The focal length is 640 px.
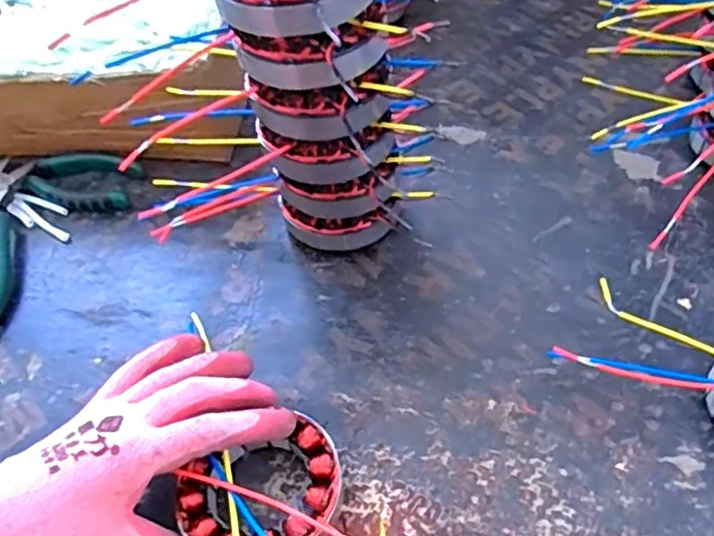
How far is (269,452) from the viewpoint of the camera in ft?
1.25

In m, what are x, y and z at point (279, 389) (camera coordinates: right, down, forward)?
(-0.048, 0.077, 0.408)

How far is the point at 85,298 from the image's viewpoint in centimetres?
46.7

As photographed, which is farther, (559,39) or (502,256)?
(559,39)

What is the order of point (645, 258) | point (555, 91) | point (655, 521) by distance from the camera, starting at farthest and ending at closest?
1. point (555, 91)
2. point (645, 258)
3. point (655, 521)

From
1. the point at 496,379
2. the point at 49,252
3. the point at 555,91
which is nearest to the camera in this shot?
the point at 496,379

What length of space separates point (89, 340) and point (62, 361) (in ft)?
0.07

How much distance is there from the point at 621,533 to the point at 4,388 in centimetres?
38.6

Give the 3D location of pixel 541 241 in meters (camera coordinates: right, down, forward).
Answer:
(0.137, -0.019, 0.467)

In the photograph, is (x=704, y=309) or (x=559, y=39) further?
(x=559, y=39)

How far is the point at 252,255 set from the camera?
482mm

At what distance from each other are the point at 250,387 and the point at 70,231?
0.745 feet

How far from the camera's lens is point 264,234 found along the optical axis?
0.49 m

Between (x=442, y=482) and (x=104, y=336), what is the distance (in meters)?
0.24

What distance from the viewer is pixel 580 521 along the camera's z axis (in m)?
0.34

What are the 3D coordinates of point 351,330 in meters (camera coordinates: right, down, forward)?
(-0.003, 0.043, 0.434)

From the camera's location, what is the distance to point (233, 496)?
333 millimetres

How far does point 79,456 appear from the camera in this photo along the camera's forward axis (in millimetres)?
313

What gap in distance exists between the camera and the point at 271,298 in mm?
457

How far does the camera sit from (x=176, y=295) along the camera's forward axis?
0.46 metres

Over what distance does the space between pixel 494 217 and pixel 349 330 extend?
146mm

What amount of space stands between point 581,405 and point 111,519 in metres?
0.27
